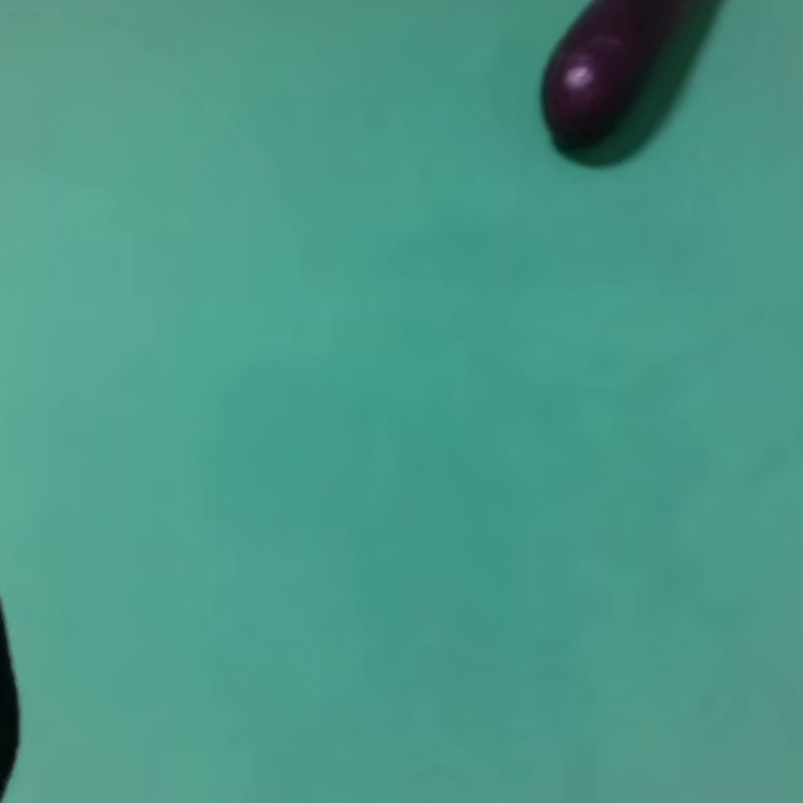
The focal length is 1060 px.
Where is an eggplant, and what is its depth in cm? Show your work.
Location: (598, 71)
Opposite edges: (579, 16), (655, 64)
Size in pixels = √((655 − 579)² + (64 − 16)²) = 90 px
Actual size ≈ 3.5 cm
Distance = focal length × actual size ÷ size in pixels = 1060 × 3.5 ÷ 90 = 41.2 cm
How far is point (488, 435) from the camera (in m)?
0.38
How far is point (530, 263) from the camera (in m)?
0.40
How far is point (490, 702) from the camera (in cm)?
33.0
